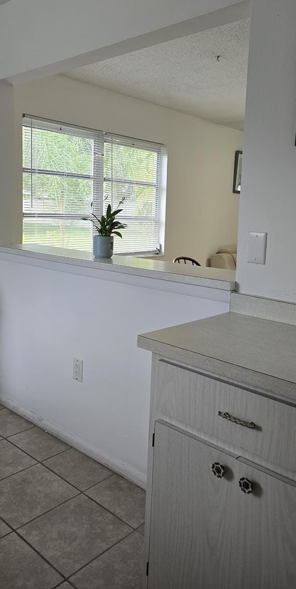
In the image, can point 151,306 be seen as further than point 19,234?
No

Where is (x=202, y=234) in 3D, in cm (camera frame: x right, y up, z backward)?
(69, 76, -610)

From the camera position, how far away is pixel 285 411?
106 centimetres

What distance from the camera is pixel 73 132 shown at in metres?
4.40

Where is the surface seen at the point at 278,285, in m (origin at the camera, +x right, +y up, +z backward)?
(0.44, 0.03, -1.64)

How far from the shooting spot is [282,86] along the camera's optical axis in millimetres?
1539

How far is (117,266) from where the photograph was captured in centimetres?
214

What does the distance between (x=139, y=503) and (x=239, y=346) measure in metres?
1.08

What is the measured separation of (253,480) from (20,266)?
200 centimetres

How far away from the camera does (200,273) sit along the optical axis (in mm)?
1928

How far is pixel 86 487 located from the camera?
7.02 feet

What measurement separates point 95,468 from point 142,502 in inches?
13.6

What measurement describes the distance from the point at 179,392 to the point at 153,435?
184 mm

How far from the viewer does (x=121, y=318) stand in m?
2.18

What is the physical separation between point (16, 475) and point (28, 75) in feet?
6.89

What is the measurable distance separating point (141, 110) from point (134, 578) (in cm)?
444

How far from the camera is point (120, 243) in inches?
202

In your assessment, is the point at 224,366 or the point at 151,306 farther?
the point at 151,306

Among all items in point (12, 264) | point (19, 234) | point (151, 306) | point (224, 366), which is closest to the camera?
point (224, 366)

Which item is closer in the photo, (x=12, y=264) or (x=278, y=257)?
(x=278, y=257)

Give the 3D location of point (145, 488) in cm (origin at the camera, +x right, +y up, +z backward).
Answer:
(-1, -86, -215)

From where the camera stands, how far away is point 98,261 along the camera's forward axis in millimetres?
2263

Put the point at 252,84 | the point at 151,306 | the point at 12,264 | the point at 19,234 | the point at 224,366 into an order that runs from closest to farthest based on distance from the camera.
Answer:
the point at 224,366
the point at 252,84
the point at 151,306
the point at 12,264
the point at 19,234
